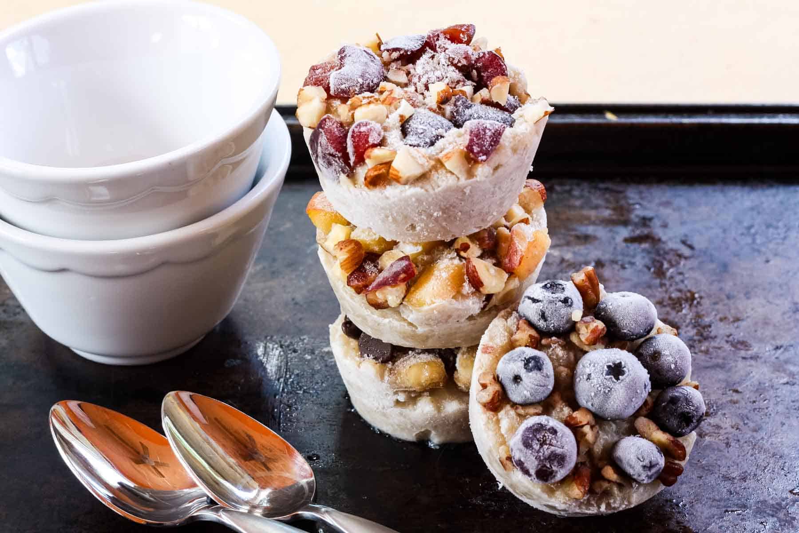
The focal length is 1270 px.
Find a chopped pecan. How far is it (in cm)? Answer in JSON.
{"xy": [661, 438], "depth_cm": 33.1}
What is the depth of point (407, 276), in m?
0.336
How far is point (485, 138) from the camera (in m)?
0.319
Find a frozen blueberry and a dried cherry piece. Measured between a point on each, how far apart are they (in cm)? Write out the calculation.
Frozen blueberry: pixel (611, 383), depth ≈ 32.5 cm
Dried cherry piece: pixel (330, 147), depth ≈ 32.6 cm
Offset across the image ≈ 9.4 cm
Depth offset = 32.6 - 32.5 = 0.1 cm
Straight-line distance = √(offset across the image² + depth offset²) = √(9.4² + 0.1²) = 9.4 cm
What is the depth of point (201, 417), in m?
0.365
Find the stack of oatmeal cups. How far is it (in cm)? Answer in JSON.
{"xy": [422, 216], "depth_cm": 32.9}
